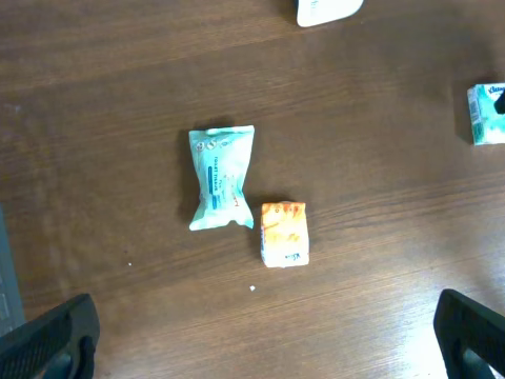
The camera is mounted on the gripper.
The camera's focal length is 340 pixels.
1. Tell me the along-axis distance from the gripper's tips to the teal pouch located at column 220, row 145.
around 30.5 centimeters
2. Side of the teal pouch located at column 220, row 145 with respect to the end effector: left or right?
left
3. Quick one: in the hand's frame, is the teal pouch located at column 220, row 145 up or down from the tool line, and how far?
5.5 centimeters down
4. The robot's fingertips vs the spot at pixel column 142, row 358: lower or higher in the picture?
higher
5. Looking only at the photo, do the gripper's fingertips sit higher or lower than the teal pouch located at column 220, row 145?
lower
